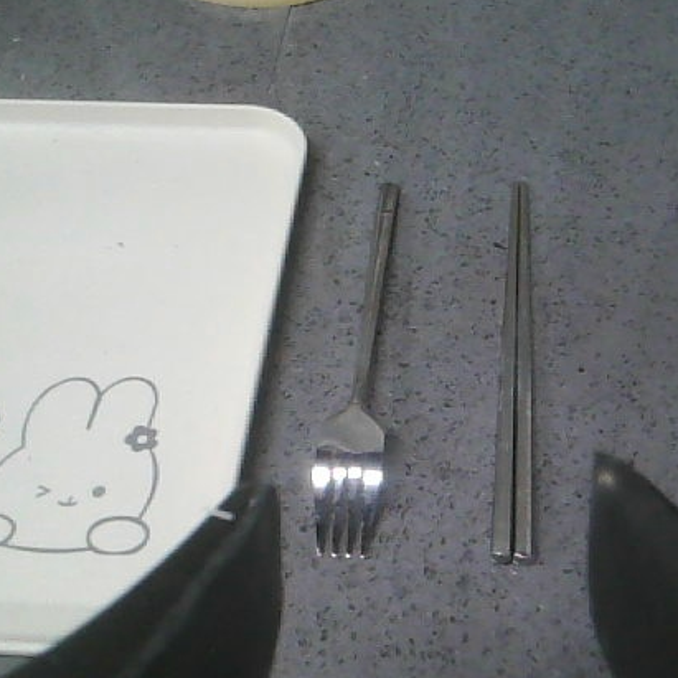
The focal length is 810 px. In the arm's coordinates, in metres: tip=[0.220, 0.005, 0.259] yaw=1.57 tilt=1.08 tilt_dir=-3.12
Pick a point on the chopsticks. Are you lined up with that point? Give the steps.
Chopsticks: at (518, 370)
Spot straight below the gripper: below the image
Offset right in the image ≈ 0.024 m
Offset up in the image ≈ 0.139 m
Image right, in the arm's axes = (cos(yaw), sin(yaw)) = (cos(1.57), sin(1.57)) = (0.001, 1.000)
Image up, in the arm's axes = (-sin(yaw), cos(yaw)) = (-1.000, 0.001)
Move = offset right × image right + offset up × image up = 0.024 × (0.001, 1.000) + 0.139 × (-1.000, 0.001) = (-0.139, 0.024) m
New position = tip + move = (0.220, 0.005) + (-0.139, 0.024) = (0.081, 0.029) m
Distance to move = √((-0.139)² + 0.024²) = 0.141 m
Lined up (within 0.02 m)? 0.141 ≥ 0.02, so no
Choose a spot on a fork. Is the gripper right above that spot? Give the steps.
Fork: at (360, 419)
Spot straight below the gripper: below the image
Offset right in the image ≈ -0.036 m
Offset up in the image ≈ 0.114 m
Image right, in the arm's axes = (cos(yaw), sin(yaw)) = (cos(1.57), sin(1.57)) = (0.001, 1.000)
Image up, in the arm's axes = (-sin(yaw), cos(yaw)) = (-1.000, 0.001)
Move = offset right × image right + offset up × image up = -0.036 × (0.001, 1.000) + 0.114 × (-1.000, 0.001) = (-0.114, -0.036) m
New position = tip + move = (0.220, 0.005) + (-0.114, -0.036) = (0.106, -0.031) m
Distance to move = √((-0.114)² + (-0.036)²) = 0.120 m
Lined up (within 0.02 m)? 0.120 ≥ 0.02, so no
